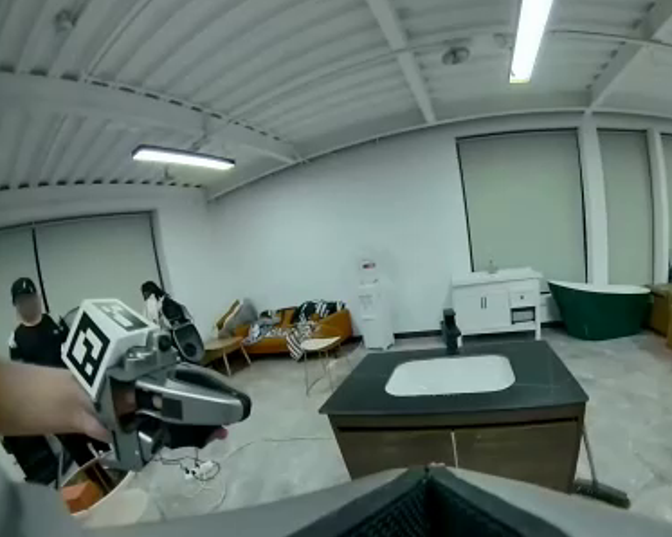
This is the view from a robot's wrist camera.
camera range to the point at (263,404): 263.4 centimetres.
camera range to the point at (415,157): 343.7 centimetres.
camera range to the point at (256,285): 473.3 centimetres.
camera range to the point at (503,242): 303.5 centimetres.
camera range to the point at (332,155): 394.6 centimetres.
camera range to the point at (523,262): 292.8 centimetres.
